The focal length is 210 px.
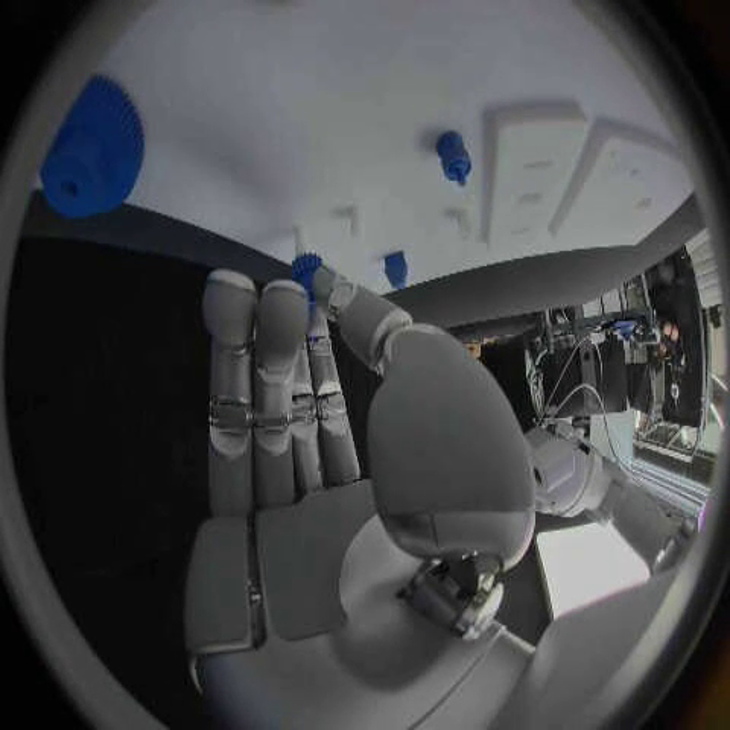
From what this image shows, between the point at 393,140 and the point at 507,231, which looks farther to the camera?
the point at 507,231

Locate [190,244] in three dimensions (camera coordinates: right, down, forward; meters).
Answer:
(-0.125, -0.072, 0.112)

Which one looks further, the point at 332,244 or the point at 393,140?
the point at 332,244

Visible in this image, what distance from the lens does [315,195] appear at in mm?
101

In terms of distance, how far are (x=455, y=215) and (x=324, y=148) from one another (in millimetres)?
98

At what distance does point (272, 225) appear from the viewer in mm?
117

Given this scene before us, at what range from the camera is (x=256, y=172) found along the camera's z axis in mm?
77

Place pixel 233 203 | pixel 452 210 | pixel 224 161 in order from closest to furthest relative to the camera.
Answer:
pixel 224 161 → pixel 233 203 → pixel 452 210

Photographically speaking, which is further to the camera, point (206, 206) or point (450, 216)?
point (450, 216)

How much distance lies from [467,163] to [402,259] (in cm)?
10.2

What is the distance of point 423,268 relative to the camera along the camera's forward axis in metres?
0.20

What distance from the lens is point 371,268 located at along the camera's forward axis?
0.648 ft

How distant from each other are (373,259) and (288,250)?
7.7 cm

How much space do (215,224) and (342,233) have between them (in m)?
0.09

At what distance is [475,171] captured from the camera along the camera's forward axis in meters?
0.08

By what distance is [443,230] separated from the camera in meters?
0.14

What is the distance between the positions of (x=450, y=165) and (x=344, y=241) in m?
0.09

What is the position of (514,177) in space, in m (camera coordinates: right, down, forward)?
(0.086, -0.083, 0.076)

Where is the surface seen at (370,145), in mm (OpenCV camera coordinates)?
(5, -81, 74)

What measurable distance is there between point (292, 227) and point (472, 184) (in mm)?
117

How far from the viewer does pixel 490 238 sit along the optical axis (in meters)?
0.14

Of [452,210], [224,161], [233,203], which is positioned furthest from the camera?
[452,210]

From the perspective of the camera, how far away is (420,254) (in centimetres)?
17.6
